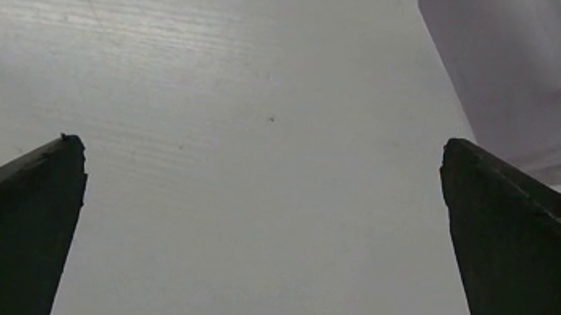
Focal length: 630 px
1. If you covered the half of the photo that does show the part of the white divided container at (x=536, y=107), which half would stay visible, left or right?
left
2. If you cut the photo in half but wanted to keep the part of the white divided container at (x=536, y=107), which half would you throw away, left or right?
left
